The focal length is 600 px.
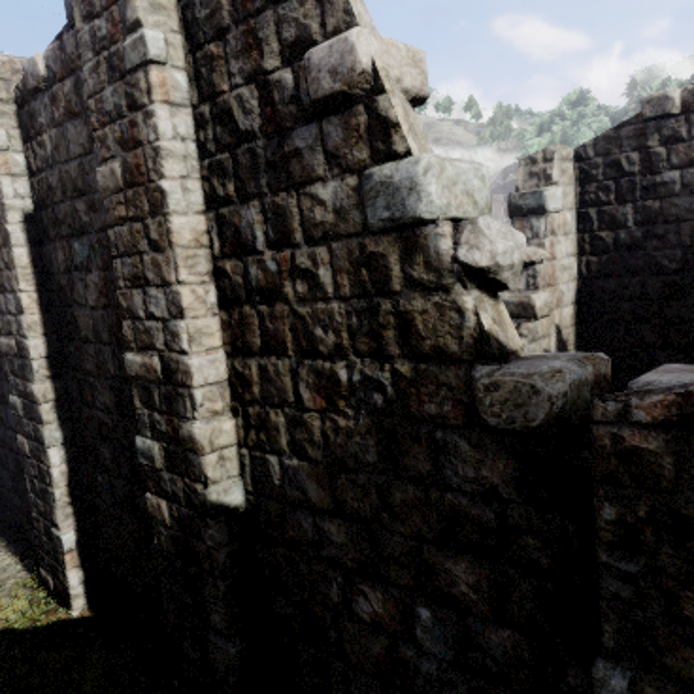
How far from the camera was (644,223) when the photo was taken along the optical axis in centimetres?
1203

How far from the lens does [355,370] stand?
485 cm

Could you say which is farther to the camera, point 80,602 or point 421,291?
point 80,602

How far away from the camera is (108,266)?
7.36m

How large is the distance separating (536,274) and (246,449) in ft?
25.4

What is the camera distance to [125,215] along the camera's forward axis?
6100mm

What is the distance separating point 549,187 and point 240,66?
817 centimetres

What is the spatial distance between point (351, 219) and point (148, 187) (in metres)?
2.31

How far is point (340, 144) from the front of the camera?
4.59 metres

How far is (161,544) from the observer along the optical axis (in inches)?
265

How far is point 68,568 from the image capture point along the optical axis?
356 inches

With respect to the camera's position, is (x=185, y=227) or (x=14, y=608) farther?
(x=14, y=608)

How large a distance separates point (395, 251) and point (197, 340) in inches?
91.8

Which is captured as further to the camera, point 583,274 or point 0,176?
point 583,274

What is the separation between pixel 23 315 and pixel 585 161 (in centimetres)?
1083

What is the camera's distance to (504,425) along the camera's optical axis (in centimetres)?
400

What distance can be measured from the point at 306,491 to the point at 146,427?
2.17m

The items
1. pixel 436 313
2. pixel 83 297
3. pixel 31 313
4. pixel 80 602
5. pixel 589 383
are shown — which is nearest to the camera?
pixel 589 383

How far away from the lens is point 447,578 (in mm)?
4543

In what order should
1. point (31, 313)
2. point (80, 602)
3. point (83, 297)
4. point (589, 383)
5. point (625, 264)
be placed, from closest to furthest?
point (589, 383) → point (83, 297) → point (31, 313) → point (80, 602) → point (625, 264)

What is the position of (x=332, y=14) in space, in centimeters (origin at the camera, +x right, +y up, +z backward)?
(-11, 242, -445)

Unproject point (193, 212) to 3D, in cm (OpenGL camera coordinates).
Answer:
(-148, 129, -573)

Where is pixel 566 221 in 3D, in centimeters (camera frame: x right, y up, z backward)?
(440, 252, -1254)
